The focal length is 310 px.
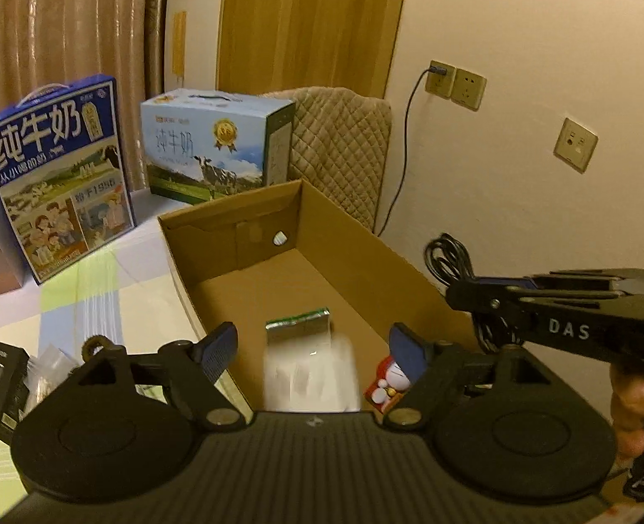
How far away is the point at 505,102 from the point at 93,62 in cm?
144.8

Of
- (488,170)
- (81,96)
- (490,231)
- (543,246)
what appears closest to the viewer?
(81,96)

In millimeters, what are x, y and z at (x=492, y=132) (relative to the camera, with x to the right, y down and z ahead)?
(402, -299, 607)

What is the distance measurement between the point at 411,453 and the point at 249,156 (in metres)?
0.488

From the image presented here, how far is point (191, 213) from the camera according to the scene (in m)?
0.353

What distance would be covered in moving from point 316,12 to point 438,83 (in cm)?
35.3

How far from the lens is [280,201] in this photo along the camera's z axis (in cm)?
42.9

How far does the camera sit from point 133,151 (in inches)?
45.44

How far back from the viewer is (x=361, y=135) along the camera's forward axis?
0.792 meters

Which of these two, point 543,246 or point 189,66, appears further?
point 189,66

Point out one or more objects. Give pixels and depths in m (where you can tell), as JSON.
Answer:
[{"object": "cardboard box", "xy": [356, 254], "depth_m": 0.392}, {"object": "green-edged foil packet", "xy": [298, 324], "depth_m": 0.357}, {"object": "blurred white charger", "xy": [310, 376]}]

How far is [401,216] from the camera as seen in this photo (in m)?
0.935

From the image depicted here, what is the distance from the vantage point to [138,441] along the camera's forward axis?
0.153ft

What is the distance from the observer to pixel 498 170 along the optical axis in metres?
0.631

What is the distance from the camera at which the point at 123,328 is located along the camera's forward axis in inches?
13.72

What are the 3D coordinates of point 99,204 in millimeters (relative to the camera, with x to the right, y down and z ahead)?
(-362, -90, 407)

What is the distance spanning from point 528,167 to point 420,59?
1.316 ft

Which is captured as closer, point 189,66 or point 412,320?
point 412,320
